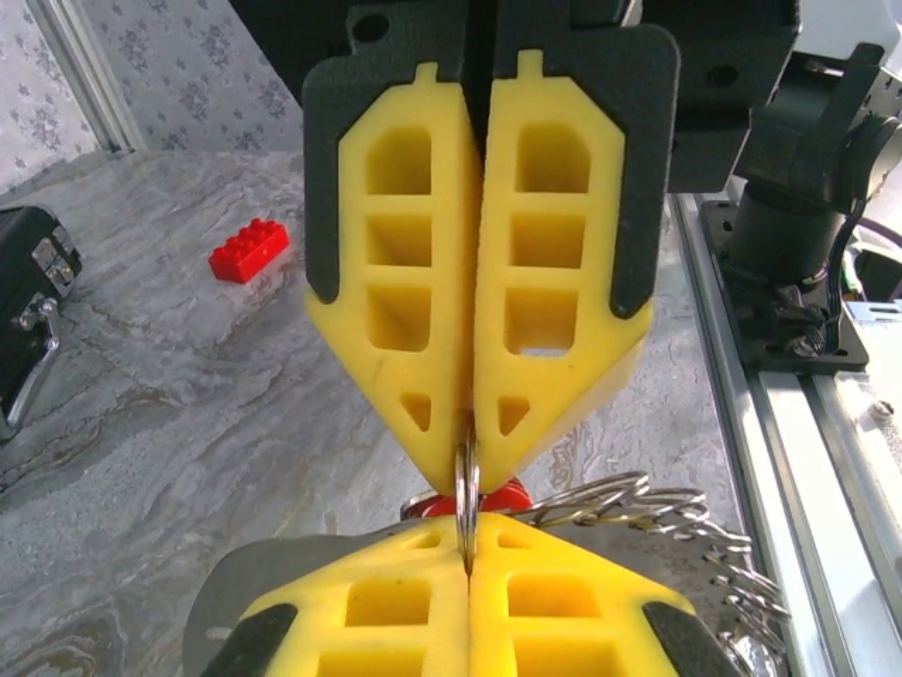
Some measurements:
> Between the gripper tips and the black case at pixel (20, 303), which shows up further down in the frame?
the gripper tips
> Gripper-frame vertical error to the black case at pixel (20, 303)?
down 6.7 centimetres
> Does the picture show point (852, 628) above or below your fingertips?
below
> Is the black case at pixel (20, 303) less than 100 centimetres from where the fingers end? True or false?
true
